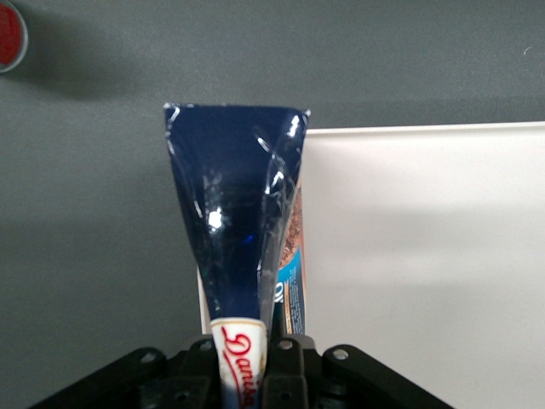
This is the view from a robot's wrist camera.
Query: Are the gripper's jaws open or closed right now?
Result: They are closed around a package.
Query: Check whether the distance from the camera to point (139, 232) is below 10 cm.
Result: no
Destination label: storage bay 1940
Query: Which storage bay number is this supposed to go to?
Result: Storage bay 1940
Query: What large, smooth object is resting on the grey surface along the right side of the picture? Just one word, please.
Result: Tray
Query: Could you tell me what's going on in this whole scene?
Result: A black gripper at the bottom holds a shiny dark blue package with a white label and red script lettering. Behind it are a grey surface and a large white tray on the right, with part of a printed package showing behind the blue one. A round red item with a pale rim peeks in at the top left corner.
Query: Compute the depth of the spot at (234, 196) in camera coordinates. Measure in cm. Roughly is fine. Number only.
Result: 9
